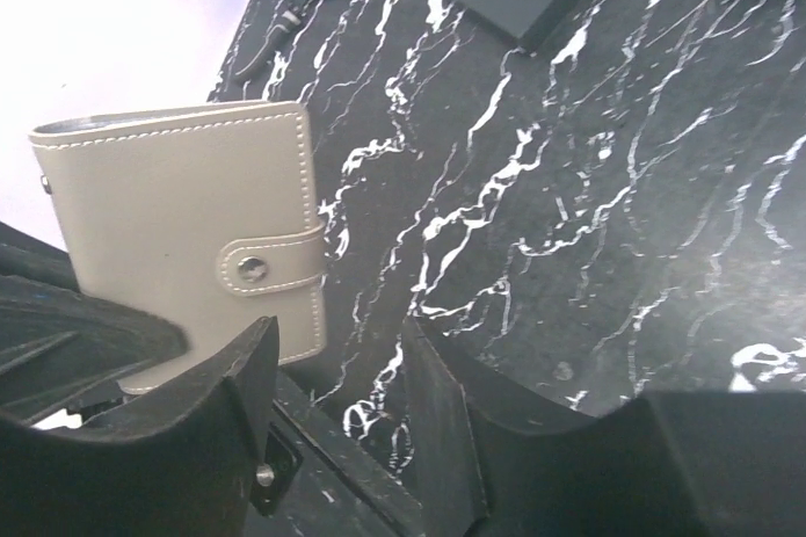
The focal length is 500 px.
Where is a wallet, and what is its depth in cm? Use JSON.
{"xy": [180, 186], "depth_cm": 15.4}
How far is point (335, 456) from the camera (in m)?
0.43
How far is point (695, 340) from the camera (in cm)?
29.0
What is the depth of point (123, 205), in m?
0.15
